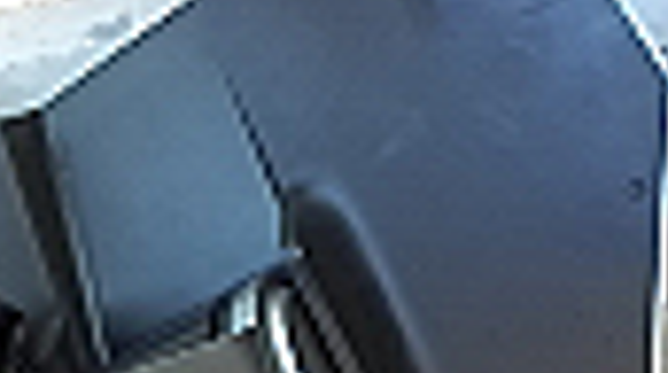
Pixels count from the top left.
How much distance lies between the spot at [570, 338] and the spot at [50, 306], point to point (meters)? About 0.365 meters.
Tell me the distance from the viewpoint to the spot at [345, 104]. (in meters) About 0.449 meters.
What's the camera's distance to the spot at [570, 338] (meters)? About 0.376 meters.
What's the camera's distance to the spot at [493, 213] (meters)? About 0.404 meters.
